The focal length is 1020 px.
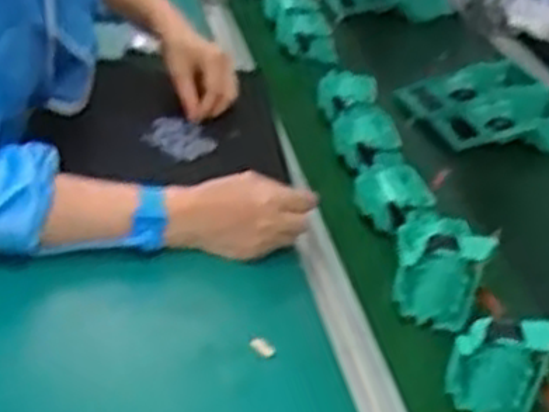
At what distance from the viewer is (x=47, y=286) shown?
0.800m

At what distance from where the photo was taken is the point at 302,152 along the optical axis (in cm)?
117.9

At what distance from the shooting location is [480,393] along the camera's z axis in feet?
2.438

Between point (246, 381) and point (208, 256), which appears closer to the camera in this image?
point (246, 381)

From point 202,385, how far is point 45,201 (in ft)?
0.675

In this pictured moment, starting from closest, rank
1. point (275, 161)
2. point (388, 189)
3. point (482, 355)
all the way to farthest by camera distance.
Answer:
point (482, 355)
point (388, 189)
point (275, 161)

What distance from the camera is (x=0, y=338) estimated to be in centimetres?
75.6

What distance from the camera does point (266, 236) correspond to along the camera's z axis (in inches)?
34.29

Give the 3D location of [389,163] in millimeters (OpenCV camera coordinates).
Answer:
(118, -43, 1038)

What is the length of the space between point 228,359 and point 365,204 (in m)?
0.282

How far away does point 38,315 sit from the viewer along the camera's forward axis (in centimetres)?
78.0

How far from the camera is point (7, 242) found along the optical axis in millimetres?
815

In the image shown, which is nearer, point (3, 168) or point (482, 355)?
point (482, 355)

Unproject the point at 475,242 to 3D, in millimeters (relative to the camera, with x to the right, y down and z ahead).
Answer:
(166, 30, 835)

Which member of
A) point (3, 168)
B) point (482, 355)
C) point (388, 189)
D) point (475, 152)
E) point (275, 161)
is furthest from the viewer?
point (475, 152)

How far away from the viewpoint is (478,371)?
29.01 inches

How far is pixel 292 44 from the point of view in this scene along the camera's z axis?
1.408 m

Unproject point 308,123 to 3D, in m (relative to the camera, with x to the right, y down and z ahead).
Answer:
(0.040, -0.097, 1.196)

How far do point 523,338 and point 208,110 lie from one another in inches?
19.12

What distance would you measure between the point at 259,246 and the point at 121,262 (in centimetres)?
11.9

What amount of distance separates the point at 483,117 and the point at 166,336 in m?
0.635

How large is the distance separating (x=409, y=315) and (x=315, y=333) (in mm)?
93

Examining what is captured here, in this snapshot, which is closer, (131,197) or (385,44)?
(131,197)
